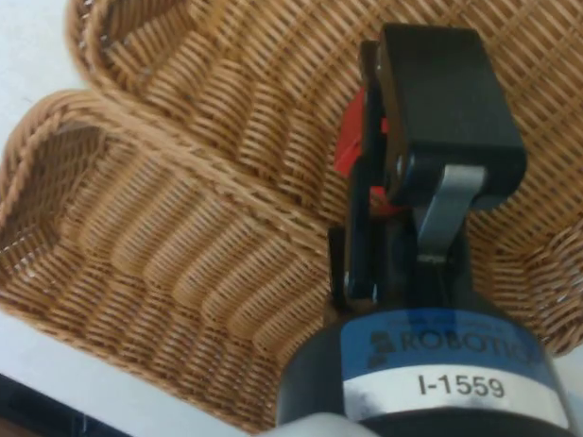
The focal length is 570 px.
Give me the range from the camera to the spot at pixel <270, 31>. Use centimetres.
27.9 cm.
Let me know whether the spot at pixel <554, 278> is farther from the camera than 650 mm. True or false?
False.
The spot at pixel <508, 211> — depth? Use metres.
0.324 m.
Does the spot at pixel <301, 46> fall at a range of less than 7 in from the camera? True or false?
False.
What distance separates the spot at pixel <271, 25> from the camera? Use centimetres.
27.7 cm.
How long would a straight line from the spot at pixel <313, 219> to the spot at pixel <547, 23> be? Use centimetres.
13.7 cm.
